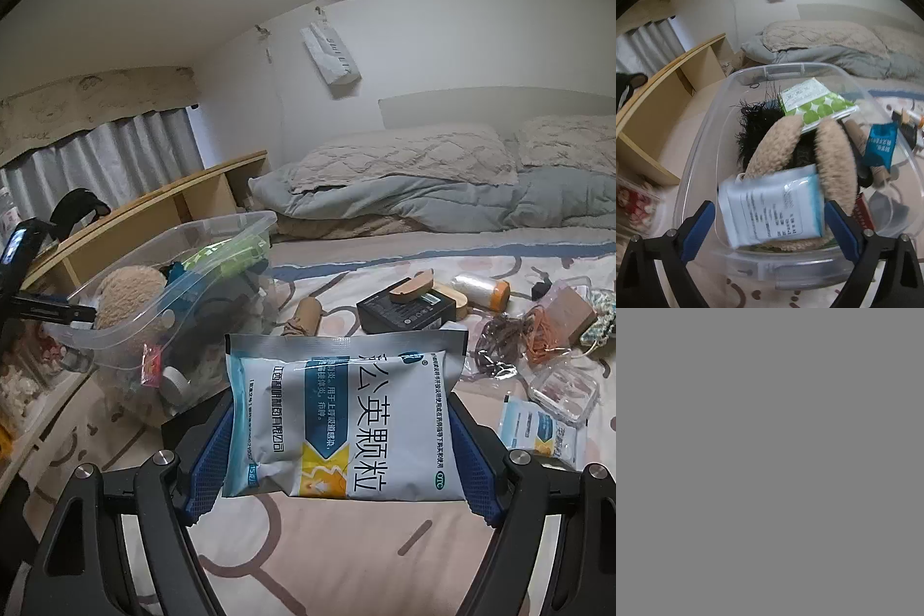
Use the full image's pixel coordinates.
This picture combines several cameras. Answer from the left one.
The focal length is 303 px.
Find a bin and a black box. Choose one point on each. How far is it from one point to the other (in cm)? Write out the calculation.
Bin: at (183, 274), depth ≈ 30.1 cm
Black box: at (402, 308), depth ≈ 38.6 cm
Difference across the image ≈ 25.8 cm
Depth difference = 38.6 - 30.1 = 8.5 cm
Total distance = √(difference across the image² + depth difference²) = √(25.8² + 8.5²) = 27.2 cm
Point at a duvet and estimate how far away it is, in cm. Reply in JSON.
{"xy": [486, 201], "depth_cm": 64.7}
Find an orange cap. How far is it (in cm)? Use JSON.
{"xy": [500, 296], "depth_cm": 37.3}
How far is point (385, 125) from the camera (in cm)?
102.1
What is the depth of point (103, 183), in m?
0.754
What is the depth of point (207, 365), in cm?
37.7
